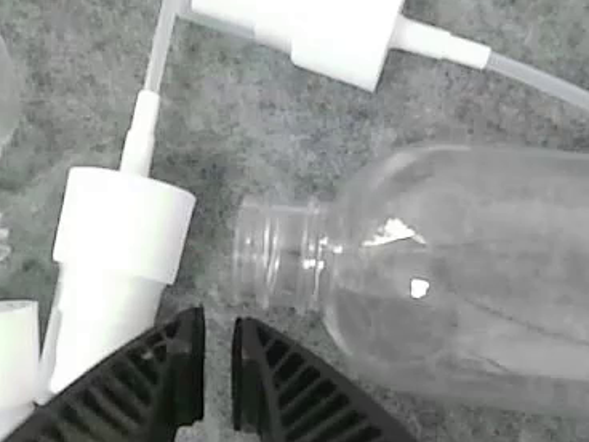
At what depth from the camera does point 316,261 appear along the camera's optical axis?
14.1cm

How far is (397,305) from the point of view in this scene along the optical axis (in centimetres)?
13.8

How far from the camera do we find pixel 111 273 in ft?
0.41

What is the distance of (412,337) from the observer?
137 millimetres

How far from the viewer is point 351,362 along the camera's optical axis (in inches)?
5.44

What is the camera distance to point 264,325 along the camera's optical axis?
125 mm

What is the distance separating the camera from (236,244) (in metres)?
0.14

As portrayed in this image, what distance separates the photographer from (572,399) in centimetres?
13.6

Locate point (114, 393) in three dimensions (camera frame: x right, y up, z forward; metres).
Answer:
(-0.027, -0.026, 0.109)

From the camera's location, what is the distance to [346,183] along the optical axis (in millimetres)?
143

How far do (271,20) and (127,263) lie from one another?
51 millimetres

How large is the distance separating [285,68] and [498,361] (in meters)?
0.07

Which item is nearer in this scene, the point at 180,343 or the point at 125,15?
the point at 180,343

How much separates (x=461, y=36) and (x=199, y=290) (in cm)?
7.3

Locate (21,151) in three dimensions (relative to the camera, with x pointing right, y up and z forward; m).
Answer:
(-0.055, 0.014, 0.144)

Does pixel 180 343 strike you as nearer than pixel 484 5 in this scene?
Yes

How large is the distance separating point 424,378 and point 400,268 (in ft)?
0.07

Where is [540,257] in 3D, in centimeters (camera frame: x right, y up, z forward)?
(4.7, -0.7, 13.9)

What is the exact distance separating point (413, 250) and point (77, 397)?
0.07 metres

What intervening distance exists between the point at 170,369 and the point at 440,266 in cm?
5.6
